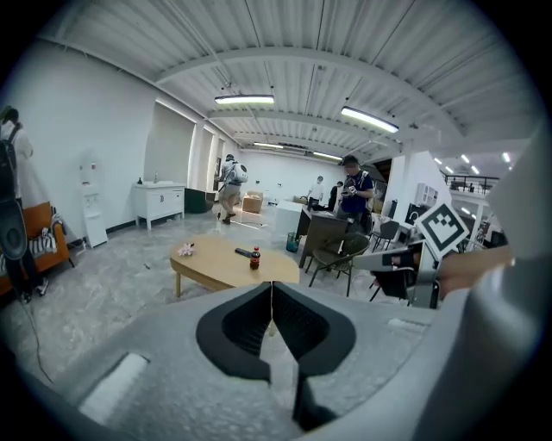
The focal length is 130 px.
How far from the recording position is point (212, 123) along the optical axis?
11.729 feet

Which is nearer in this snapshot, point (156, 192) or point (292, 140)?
point (156, 192)

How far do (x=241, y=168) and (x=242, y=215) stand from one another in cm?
163.0

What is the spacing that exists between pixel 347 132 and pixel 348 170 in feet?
6.81

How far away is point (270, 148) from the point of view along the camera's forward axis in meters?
5.08

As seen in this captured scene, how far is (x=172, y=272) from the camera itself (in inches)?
45.23

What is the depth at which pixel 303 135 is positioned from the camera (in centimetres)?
416.0

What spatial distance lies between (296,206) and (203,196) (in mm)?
2404

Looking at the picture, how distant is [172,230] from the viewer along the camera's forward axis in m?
2.04

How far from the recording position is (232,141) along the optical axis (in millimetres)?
4985

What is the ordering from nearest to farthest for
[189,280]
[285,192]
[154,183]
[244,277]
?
[244,277] < [189,280] < [154,183] < [285,192]

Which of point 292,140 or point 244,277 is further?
point 292,140

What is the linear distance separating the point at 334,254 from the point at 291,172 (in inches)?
177.76

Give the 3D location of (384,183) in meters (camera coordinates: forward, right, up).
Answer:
(4.055, 4.301, 1.381)

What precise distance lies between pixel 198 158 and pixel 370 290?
5.01 m

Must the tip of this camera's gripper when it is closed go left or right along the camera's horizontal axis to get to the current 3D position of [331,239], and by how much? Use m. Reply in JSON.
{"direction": "right", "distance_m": 0.710}

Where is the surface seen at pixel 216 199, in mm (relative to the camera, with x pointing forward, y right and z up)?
(4911, -2267, 765)

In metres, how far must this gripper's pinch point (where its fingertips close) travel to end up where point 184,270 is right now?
0.95

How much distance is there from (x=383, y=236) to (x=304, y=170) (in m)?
3.87

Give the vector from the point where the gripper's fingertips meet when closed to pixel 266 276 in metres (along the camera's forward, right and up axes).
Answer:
(0.685, -0.048, -0.323)

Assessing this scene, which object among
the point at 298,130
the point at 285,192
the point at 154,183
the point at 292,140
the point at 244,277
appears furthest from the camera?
the point at 285,192

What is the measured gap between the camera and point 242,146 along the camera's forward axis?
5.22 m

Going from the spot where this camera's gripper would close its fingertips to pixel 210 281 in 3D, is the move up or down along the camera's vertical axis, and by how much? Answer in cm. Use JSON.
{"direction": "down", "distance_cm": 33.7}

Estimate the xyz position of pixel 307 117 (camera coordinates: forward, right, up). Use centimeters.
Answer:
(274.7, 86.7, 255.7)

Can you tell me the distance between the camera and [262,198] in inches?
187.78

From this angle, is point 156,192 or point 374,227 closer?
point 156,192

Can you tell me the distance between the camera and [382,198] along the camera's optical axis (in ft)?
13.68
